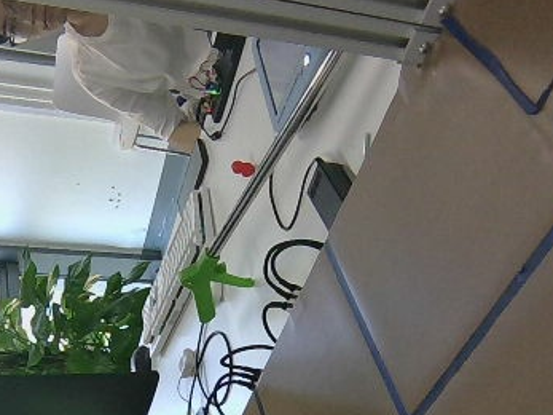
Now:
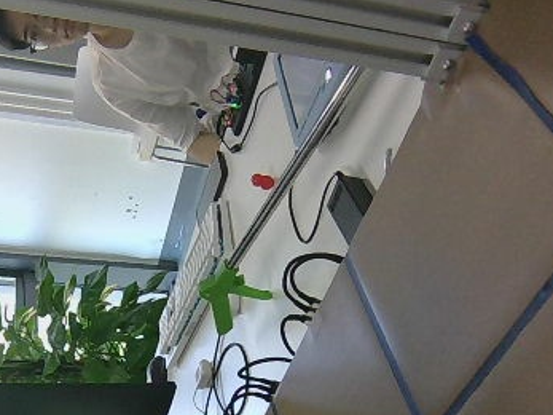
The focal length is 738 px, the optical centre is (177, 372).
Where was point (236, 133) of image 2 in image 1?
[216, 120]
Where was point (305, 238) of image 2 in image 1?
[285, 225]
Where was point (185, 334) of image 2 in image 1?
[168, 323]
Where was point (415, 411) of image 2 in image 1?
[395, 396]
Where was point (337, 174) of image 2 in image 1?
[316, 160]
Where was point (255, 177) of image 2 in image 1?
[236, 165]
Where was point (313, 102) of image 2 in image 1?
[291, 88]
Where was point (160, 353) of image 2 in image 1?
[143, 342]
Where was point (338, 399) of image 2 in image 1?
[320, 386]
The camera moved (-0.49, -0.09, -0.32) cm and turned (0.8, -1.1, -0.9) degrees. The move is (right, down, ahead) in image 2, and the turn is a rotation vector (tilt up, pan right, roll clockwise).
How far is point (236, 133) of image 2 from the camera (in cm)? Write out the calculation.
In image 1: (216, 120)
Lens distortion: small
Corrected for the turn = (216, 120) rotated by (-0.8, 1.1, 0.9) degrees = (234, 132)
Shift in x = 234 - 236 = -2 px, too small to triangulate
Estimated depth ≈ 131.6 cm
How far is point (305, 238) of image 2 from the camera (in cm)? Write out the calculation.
In image 1: (285, 225)
Lens distortion: small
Corrected for the turn = (285, 225) rotated by (-0.8, 1.1, 0.9) degrees = (301, 237)
Shift in x = 301 - 305 = -4 px, too small to triangulate
Estimated depth ≈ 103.0 cm
